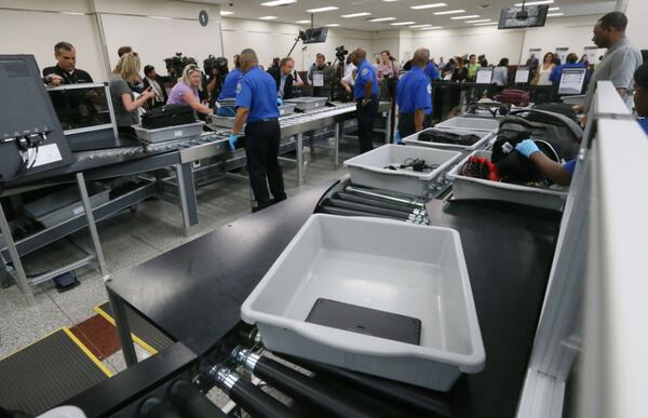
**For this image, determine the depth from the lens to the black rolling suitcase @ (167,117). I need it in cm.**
Somewhere near 366.3 cm.

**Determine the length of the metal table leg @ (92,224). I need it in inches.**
Maybe 30.1 in.

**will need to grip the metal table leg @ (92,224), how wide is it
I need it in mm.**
I'd say 55 mm.

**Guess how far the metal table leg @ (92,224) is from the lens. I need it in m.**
Its depth is about 3.137 m.

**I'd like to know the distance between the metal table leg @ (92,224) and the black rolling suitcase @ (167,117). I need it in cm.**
It comes to 108.7 cm.

